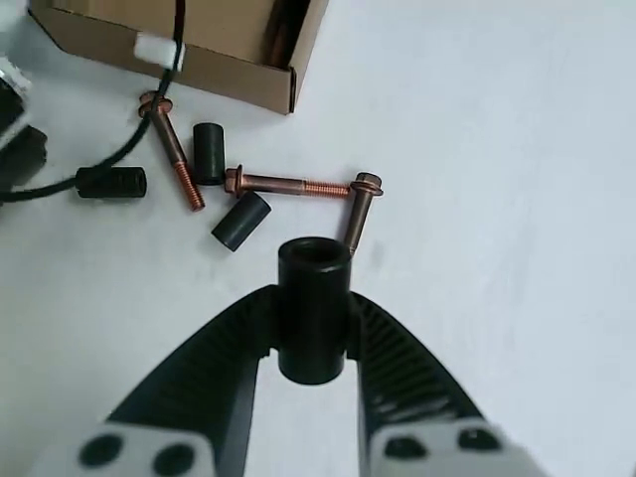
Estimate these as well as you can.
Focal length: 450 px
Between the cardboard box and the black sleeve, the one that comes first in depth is the black sleeve.
